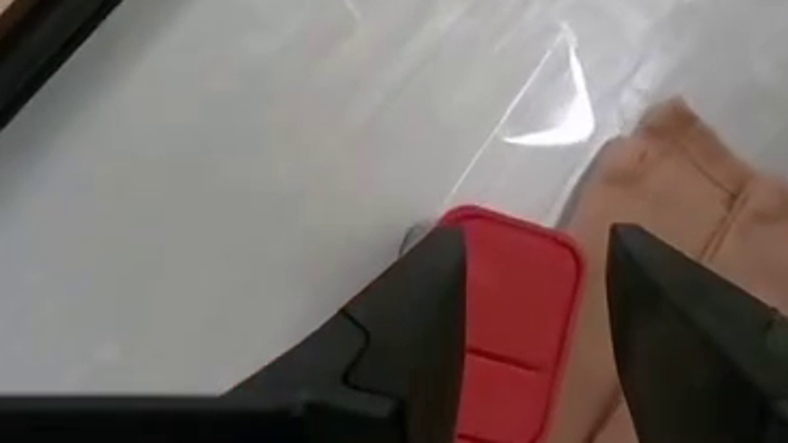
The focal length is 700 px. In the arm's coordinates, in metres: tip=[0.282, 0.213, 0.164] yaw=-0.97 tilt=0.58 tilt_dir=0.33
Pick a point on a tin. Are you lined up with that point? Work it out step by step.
Tin: at (508, 329)
Spot straight below the gripper: (431, 278)
Error right in the image ≈ 0.014 m
Error up in the image ≈ -0.016 m
Image right, in the arm's axes = (cos(yaw), sin(yaw)) = (cos(-0.97), sin(-0.97)) = (0.565, -0.825)
Image up, in the arm's axes = (-sin(yaw), cos(yaw)) = (0.825, 0.565)
Move = error right × image right + error up × image up = 0.014 × (0.565, -0.825) + (-0.016) × (0.825, 0.565) = (-0.005, -0.021) m
Target = tip + move = (0.282, 0.213) + (-0.005, -0.021) = (0.277, 0.192) m
Distance to move = √((-0.005)² + (-0.021)²) = 0.022 m
Lined up (within 0.02 m)? 0.022 ≥ 0.02, so no
